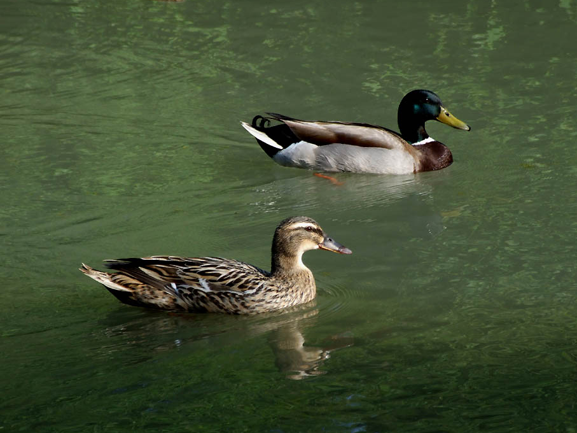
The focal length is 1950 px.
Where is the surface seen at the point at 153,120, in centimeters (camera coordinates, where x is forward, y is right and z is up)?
(2593, -180, 127)

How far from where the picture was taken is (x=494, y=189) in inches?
807

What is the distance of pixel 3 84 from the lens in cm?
2861

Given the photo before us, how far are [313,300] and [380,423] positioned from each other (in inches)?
167

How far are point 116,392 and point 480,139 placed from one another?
12735 millimetres

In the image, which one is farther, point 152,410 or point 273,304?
point 273,304

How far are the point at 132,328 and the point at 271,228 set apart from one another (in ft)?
15.1

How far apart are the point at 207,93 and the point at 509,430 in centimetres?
1715

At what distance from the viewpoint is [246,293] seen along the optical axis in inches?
581

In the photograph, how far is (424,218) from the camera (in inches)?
760

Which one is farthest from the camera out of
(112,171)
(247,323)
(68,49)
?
(68,49)

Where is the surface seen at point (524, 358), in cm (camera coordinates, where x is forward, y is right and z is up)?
(1274, 154, -93)

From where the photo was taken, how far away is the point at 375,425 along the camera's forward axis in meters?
11.1

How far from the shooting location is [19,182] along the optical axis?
21.4m

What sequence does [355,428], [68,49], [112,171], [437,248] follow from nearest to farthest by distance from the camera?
1. [355,428]
2. [437,248]
3. [112,171]
4. [68,49]

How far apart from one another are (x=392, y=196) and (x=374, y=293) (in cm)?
618

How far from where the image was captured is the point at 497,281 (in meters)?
15.5

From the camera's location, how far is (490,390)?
11895 millimetres

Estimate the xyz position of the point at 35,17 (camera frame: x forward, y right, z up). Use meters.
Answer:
(34.89, -4.52, 3.56)

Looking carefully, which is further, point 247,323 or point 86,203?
point 86,203

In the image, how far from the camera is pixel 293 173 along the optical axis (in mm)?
23499

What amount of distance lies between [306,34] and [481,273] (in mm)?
16858

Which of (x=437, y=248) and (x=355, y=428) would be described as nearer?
(x=355, y=428)
